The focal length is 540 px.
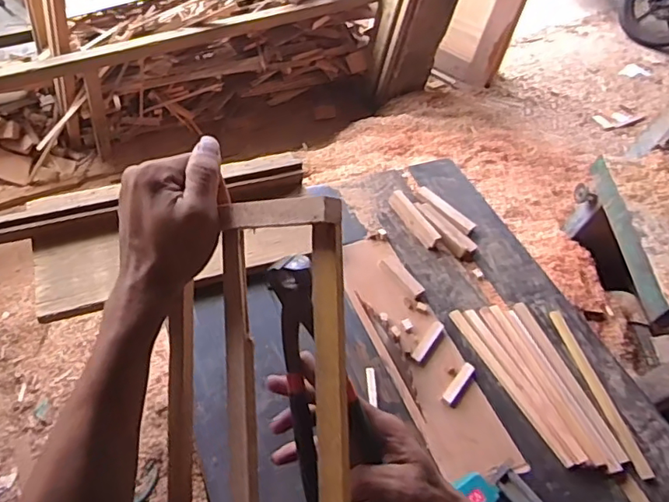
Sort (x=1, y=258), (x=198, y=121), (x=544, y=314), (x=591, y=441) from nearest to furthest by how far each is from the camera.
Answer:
(x=591, y=441) < (x=544, y=314) < (x=1, y=258) < (x=198, y=121)

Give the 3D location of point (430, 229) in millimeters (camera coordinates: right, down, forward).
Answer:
(182, -45, 1103)

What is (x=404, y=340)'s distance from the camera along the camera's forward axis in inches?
38.13

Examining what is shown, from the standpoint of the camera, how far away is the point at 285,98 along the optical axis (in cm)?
248.2

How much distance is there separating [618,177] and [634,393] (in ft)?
2.562

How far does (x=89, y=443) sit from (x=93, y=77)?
1835 millimetres

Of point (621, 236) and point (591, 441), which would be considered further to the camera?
point (621, 236)

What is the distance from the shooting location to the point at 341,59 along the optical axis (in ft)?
8.497

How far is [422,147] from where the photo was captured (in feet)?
7.850

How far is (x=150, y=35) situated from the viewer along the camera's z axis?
1912mm

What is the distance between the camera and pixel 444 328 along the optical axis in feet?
3.276

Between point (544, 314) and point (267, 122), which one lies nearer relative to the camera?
point (544, 314)

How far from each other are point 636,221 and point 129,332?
1.440m

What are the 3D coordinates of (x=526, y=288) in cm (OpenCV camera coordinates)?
(35.6, 6.7, 109.8)

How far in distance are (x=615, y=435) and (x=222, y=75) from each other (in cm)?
189.2

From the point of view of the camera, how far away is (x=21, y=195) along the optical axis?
194.6 centimetres

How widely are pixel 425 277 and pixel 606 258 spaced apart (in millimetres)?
1095

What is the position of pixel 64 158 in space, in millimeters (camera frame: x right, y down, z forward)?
(-1102, -377, 2039)

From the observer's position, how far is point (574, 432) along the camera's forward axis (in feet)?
2.982

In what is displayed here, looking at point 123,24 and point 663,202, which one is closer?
point 663,202

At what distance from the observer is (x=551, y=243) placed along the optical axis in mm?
1952

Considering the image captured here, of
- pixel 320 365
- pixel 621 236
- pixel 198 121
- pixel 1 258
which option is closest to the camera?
pixel 320 365

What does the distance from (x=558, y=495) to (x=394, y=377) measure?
27.6cm
